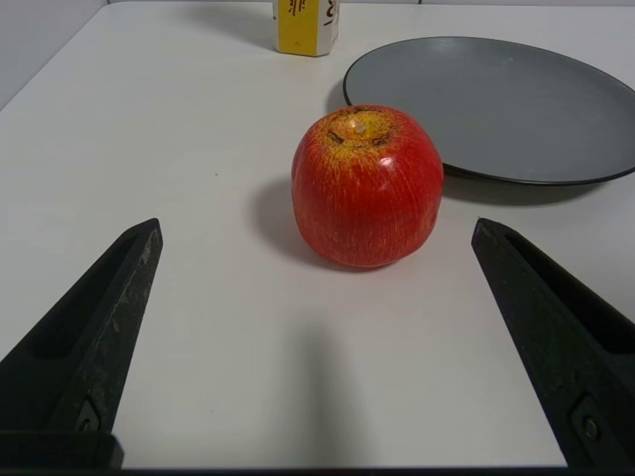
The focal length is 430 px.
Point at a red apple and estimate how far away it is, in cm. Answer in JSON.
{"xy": [367, 184], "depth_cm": 18.7}
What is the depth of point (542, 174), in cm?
27.7
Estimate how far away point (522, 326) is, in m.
0.097
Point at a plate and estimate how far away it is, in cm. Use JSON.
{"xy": [504, 110], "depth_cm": 33.5}
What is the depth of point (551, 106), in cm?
33.7
